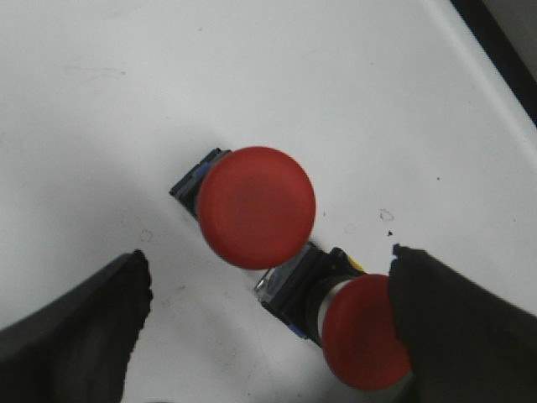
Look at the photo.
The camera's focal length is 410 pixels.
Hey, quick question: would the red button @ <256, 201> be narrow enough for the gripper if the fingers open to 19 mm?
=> no
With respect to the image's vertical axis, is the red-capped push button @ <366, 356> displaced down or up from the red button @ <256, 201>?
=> down
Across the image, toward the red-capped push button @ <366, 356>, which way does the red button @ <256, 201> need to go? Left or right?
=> right
